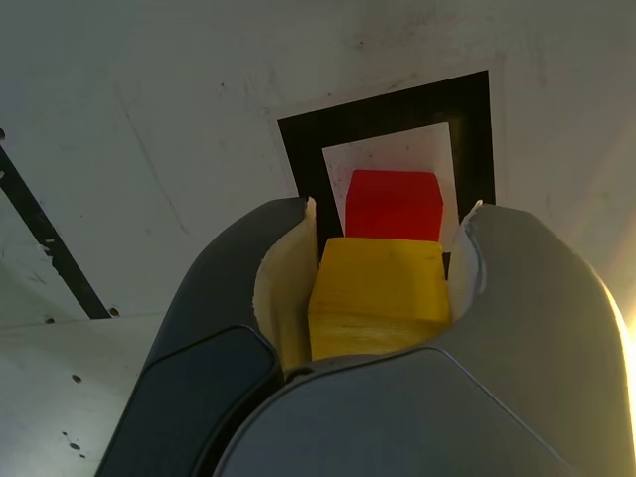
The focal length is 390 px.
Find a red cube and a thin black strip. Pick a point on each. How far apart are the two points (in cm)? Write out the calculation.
Red cube: pixel (393, 204), depth ≈ 16.2 cm
Thin black strip: pixel (45, 238), depth ≈ 26.1 cm
Offset across the image ≈ 21.6 cm
Depth offset = 26.1 − 16.2 = 9.9 cm
Distance = √(offset across the image² + depth offset²) = √(21.6² + 9.9²) = 23.8 cm
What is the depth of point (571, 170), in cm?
17.9
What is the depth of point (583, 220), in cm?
19.0
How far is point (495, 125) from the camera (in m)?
0.176
